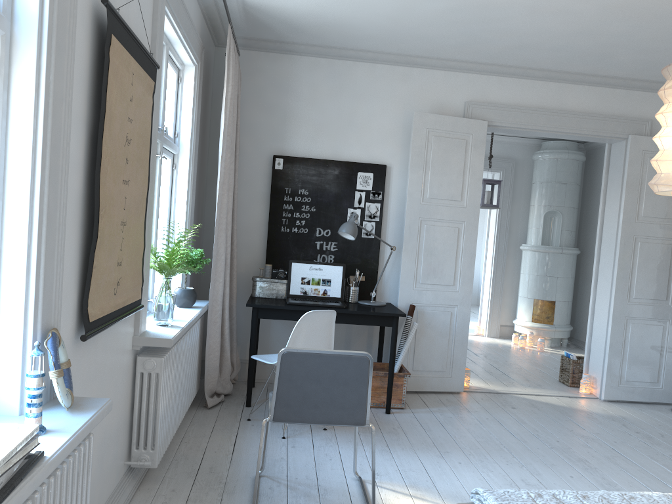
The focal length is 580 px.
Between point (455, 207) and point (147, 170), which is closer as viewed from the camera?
point (147, 170)

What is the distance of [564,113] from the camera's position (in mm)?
5010

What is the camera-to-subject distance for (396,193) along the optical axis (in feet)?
16.3

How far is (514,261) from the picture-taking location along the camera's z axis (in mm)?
8222

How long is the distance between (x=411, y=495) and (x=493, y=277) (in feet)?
18.3

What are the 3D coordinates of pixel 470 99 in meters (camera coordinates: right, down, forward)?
(1.15, -1.39, 4.97)

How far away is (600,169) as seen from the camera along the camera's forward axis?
25.6ft

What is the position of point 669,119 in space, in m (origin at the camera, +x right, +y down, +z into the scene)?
(1.38, -0.60, 2.42)

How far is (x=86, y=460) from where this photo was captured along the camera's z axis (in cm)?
172

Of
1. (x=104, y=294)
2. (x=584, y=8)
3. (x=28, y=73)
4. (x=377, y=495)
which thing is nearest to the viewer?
(x=28, y=73)

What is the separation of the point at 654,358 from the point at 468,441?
237cm

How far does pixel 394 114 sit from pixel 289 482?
314 cm

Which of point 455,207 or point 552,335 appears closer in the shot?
point 455,207

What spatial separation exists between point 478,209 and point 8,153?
4.01 meters

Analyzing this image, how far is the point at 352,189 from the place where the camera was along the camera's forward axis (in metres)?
4.87

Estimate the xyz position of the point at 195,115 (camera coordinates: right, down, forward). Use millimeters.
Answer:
(-955, -1001, 3965)

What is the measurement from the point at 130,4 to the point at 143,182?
720 mm

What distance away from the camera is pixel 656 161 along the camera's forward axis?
2.45 meters

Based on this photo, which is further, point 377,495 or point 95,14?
point 377,495

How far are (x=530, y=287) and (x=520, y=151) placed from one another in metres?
1.92

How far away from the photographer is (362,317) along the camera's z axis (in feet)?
14.0

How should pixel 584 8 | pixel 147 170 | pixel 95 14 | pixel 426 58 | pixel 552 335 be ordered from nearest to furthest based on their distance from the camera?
pixel 95 14 → pixel 147 170 → pixel 584 8 → pixel 426 58 → pixel 552 335

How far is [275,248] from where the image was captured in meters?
4.84
